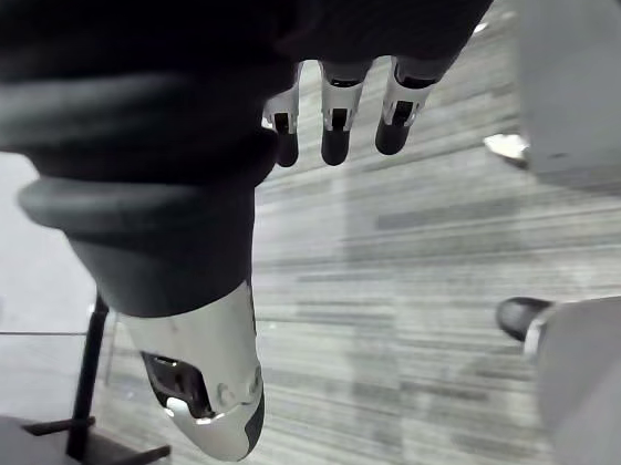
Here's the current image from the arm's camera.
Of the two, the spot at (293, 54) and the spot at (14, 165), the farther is the spot at (14, 165).
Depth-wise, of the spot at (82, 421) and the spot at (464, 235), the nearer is the spot at (464, 235).
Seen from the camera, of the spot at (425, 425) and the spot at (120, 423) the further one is the spot at (120, 423).
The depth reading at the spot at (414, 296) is 0.587 m.
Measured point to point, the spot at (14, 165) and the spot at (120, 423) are 0.843 m apart.
